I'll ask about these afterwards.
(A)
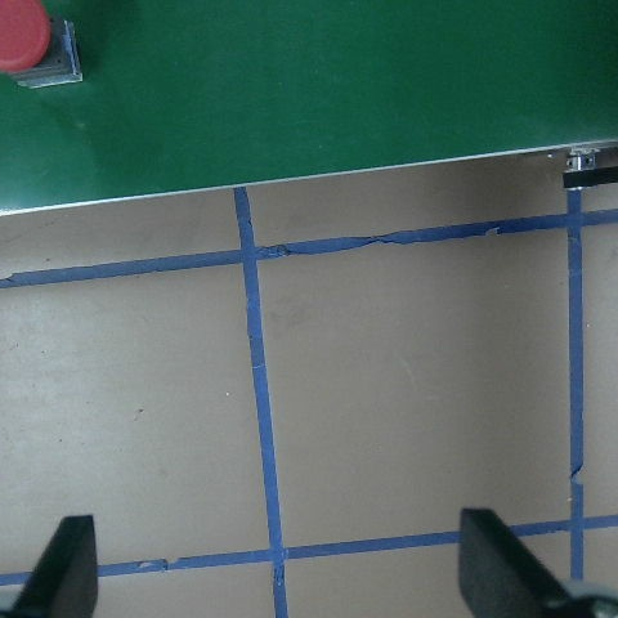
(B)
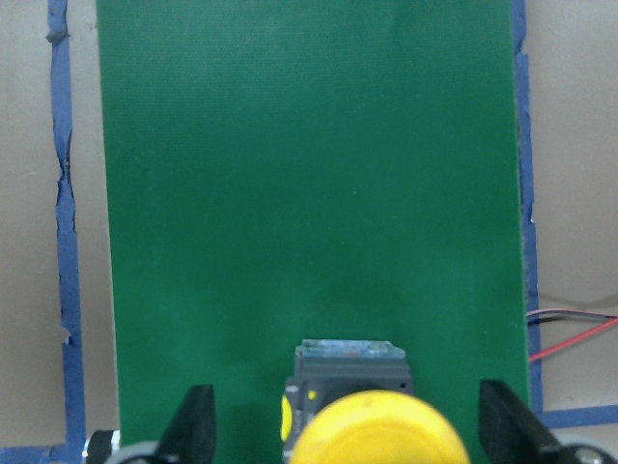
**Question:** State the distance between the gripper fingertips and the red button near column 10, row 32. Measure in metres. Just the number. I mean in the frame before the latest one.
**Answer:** 0.26

